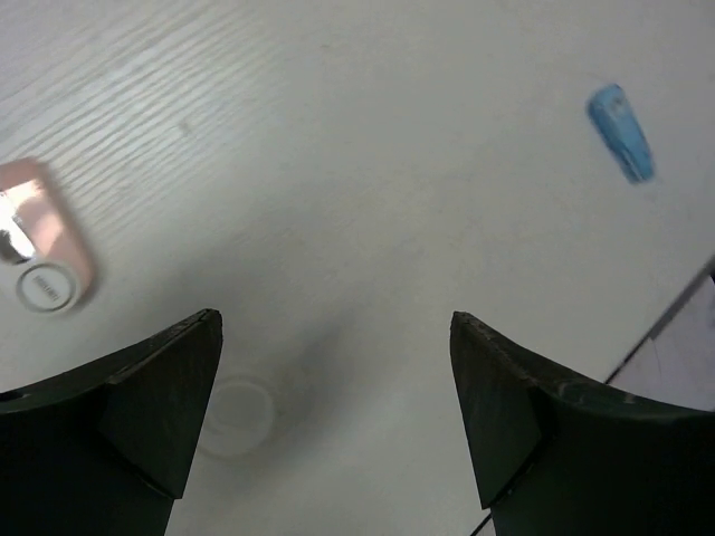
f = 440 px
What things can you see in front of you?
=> A pink and white object, a small blue object, a faint clear round shape, a pale surface, and black gripper fingers
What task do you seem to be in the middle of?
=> Possibly picking up a small item
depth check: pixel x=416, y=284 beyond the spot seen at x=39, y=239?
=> yes
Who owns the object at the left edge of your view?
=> I can't tell who owns it from a photo.
